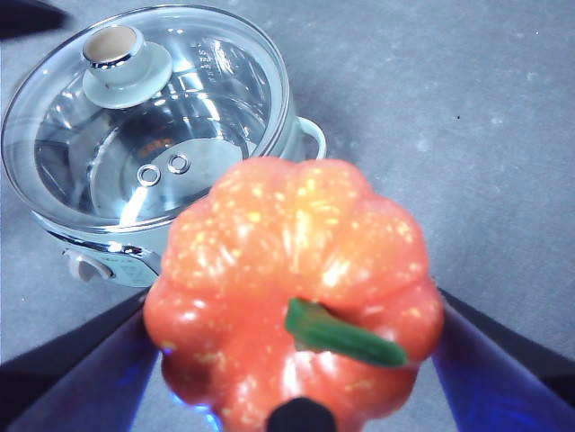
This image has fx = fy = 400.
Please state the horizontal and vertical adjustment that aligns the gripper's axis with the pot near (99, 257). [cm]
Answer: left: 14.9, down: 7.1
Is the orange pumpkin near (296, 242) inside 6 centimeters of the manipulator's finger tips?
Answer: Yes.
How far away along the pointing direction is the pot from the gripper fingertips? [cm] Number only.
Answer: 16.4
